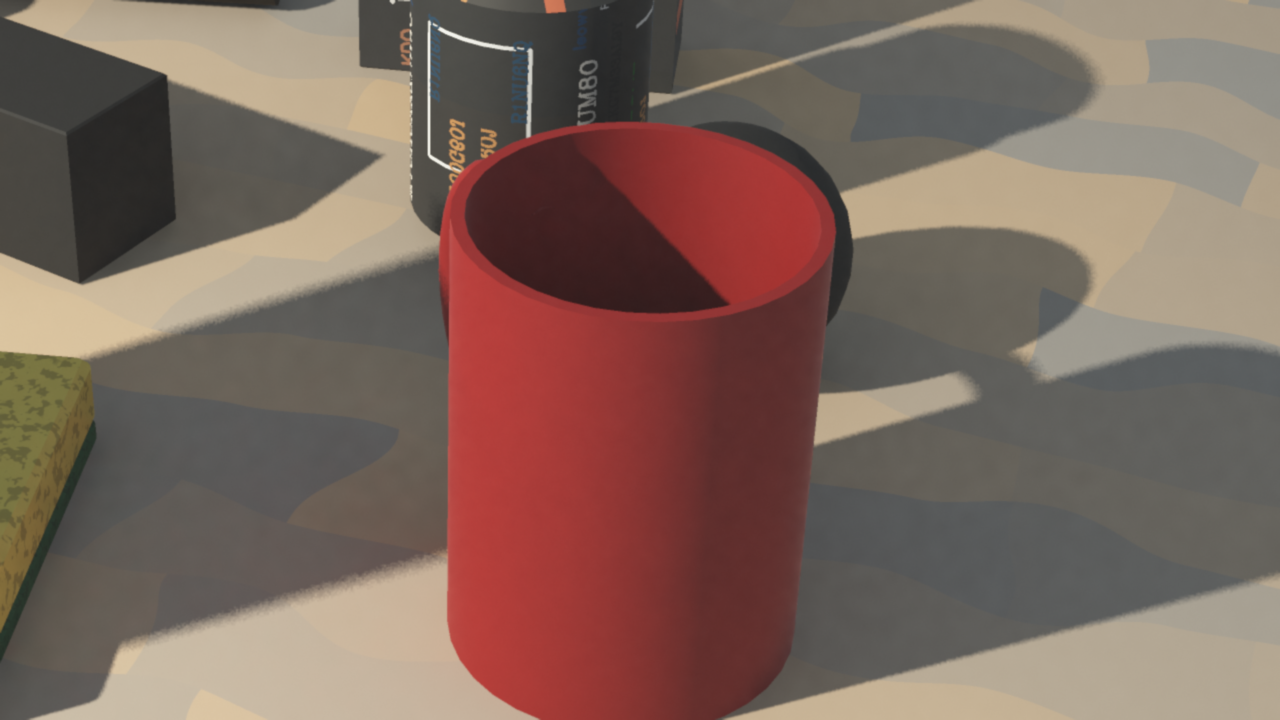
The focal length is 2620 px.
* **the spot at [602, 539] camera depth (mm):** 548
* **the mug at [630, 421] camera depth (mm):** 531
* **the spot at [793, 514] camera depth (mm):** 571
